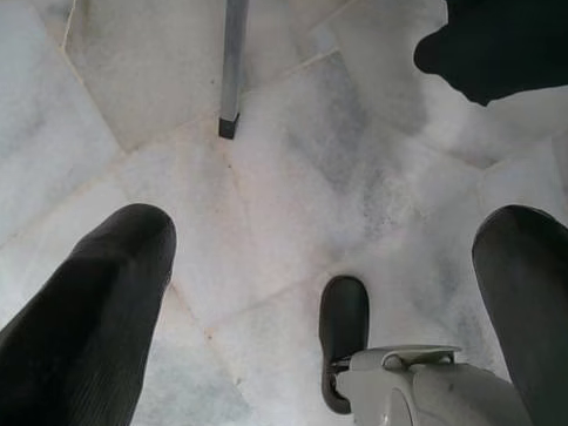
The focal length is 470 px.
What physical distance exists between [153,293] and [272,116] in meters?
0.576

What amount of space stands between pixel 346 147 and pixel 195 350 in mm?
354

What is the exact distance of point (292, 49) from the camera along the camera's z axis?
0.642 m

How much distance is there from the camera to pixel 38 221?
651 mm

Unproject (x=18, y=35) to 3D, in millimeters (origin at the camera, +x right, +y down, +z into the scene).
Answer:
(-361, -241, 637)

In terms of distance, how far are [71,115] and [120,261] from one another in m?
0.640

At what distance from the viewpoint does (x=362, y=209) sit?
0.655 m

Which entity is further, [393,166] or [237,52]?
[393,166]

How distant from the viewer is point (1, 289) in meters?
0.655

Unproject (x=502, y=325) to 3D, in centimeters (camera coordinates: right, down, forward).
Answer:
(4.3, 2.2, 9.2)

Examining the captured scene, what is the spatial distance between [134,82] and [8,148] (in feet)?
0.642

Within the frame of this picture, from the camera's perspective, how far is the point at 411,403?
1.028 feet

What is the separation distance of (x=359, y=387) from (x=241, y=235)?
0.984 feet

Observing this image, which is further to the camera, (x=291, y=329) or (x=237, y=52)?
(x=291, y=329)

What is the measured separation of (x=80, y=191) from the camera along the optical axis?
2.129 ft

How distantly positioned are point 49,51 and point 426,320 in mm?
643

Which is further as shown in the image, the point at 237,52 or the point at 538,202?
the point at 538,202

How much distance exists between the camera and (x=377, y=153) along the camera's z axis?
25.67 inches

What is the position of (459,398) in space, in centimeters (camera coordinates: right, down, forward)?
(9.9, 10.5, 26.2)

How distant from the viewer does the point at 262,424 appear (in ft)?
2.180

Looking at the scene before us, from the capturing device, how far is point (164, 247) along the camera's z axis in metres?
0.100
